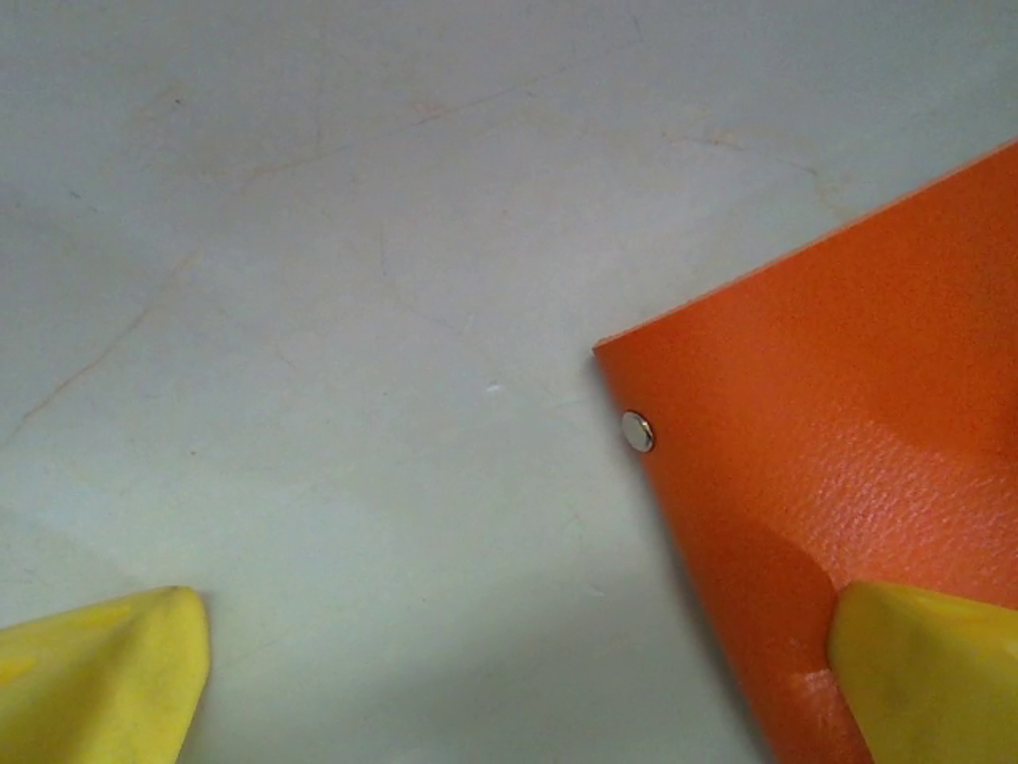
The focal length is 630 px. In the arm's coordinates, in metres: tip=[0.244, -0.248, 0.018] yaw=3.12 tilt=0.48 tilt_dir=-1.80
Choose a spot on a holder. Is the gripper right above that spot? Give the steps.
Holder: pixel (843, 446)
Spot straight below the gripper: (517, 605)
Error right in the picture ~ 0.045 m
Error up in the picture ~ 0.025 m
Picture right, in the arm's axes = (cos(yaw), sin(yaw)) = (cos(3.12), sin(3.12)) = (-1.000, 0.022)
Picture up, in the arm's axes = (-sin(yaw), cos(yaw)) = (-0.022, -1.000)
Move = error right * picture right + error up * picture up = 0.045 * (-1.000, 0.022) + 0.025 * (-0.022, -1.000) = (-0.046, -0.024) m
New position = tip + move = (0.244, -0.248) + (-0.046, -0.024) = (0.198, -0.272) m
Distance to move = sqrt((-0.046)**2 + (-0.024)**2) = 0.052 m
Lined up (within 0.02 m)? 0.052 >= 0.02, so no
